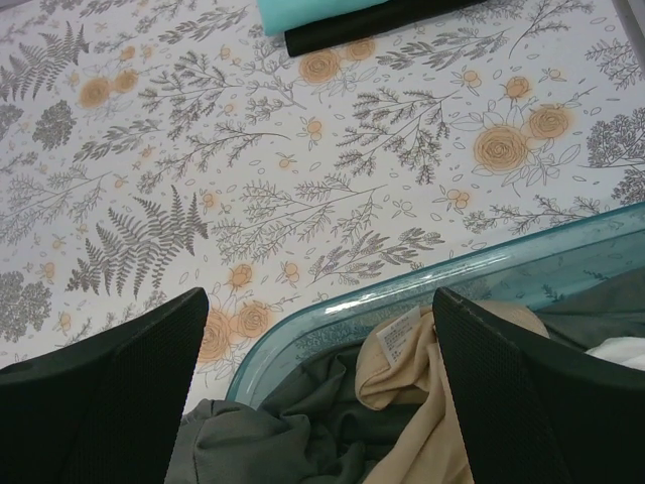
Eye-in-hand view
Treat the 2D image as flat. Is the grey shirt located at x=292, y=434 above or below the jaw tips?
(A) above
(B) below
B
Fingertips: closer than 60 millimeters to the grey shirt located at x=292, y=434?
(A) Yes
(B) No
B
